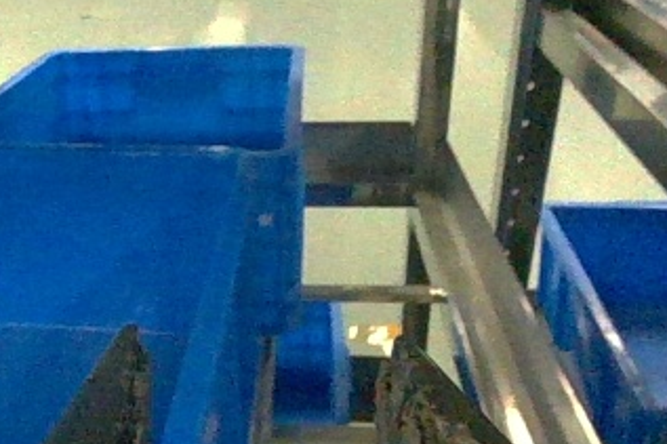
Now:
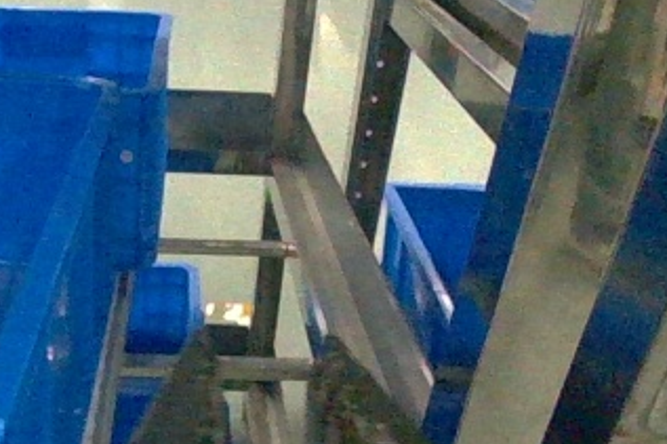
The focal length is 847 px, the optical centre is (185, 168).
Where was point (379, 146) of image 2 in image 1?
[532, 173]
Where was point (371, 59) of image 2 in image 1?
[521, 82]
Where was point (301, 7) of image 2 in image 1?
[441, 32]
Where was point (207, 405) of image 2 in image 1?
on the gripper
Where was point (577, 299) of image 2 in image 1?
out of view
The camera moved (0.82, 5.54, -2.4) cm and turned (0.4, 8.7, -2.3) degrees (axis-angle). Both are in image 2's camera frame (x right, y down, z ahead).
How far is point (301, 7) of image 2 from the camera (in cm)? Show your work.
Match in image 1: (441, 32)
Lens distortion: small
With the camera's turn undone = (441, 32) rotated by (-0.4, -8.7, 2.3) degrees = (311, 50)
Parallax in y = 50 − 7 = 43 px
Pixels from centre = 50 − 168 = -118 px
Depth = (focal length × move down − pixels from centre × move ahead) / parallax = (847 × 5.54 − (-118) × (-2.4)) / 43 = (4692.38 − 283.2) / 43 = 4409.18 / 43 = 102.5 cm
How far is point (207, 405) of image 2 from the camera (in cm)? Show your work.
Match in image 1: it moves with the camera, so can't triangulate
Estimated depth ≈ 8.3 cm
